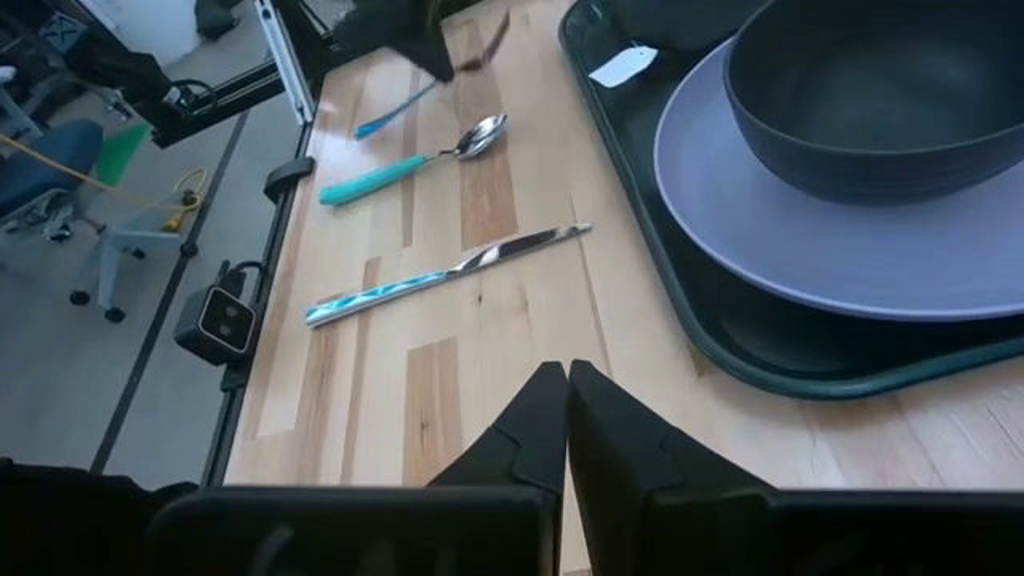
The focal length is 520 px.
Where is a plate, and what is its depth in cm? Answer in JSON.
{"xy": [912, 263], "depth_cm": 25.4}
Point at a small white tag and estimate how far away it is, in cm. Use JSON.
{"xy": [634, 58], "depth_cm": 42.1}
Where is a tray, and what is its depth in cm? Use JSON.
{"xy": [805, 352], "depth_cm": 25.3}
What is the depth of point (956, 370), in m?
0.218
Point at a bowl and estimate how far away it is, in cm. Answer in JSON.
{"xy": [876, 85], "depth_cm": 29.1}
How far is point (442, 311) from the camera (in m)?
0.367
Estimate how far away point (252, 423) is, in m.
0.375
